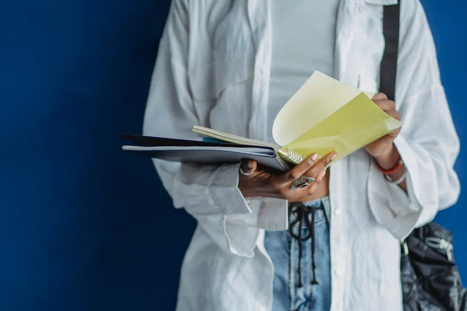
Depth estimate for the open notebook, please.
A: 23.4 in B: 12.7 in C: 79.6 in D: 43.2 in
D
